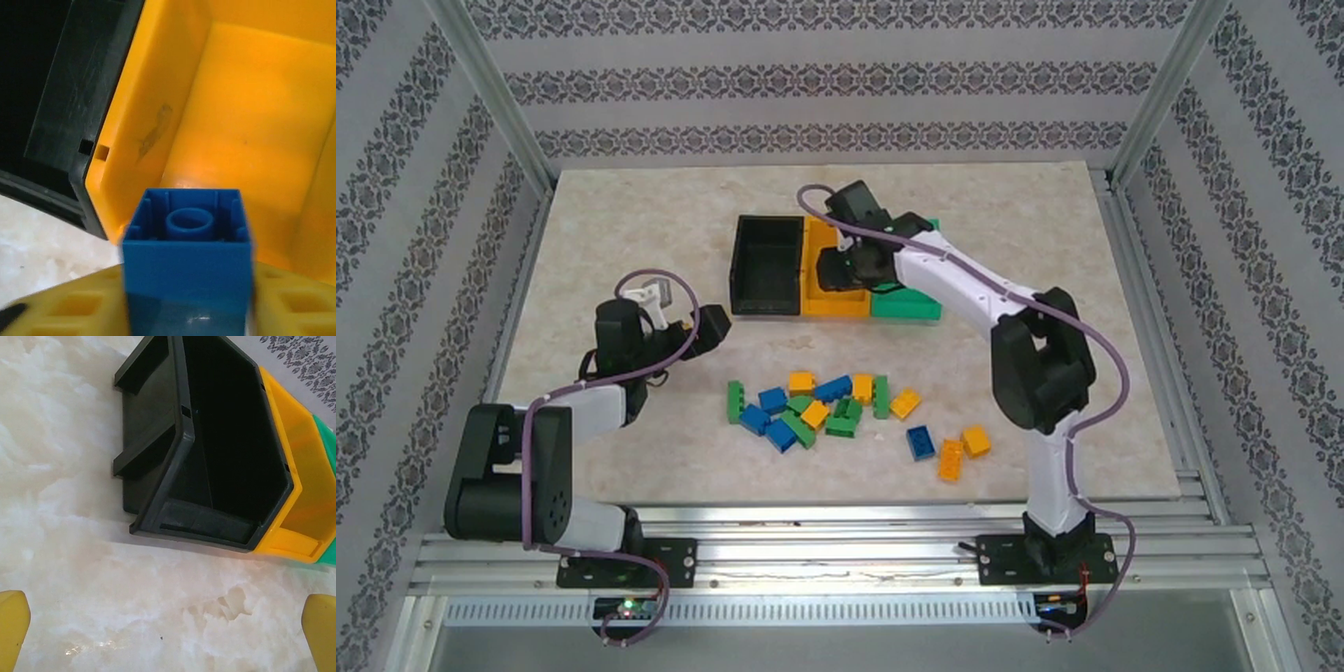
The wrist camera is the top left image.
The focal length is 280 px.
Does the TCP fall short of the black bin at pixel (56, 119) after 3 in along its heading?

yes

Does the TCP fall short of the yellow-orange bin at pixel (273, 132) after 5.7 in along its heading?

no

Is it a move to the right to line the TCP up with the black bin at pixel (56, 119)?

no

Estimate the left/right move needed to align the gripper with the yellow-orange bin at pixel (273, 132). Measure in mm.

57 mm right

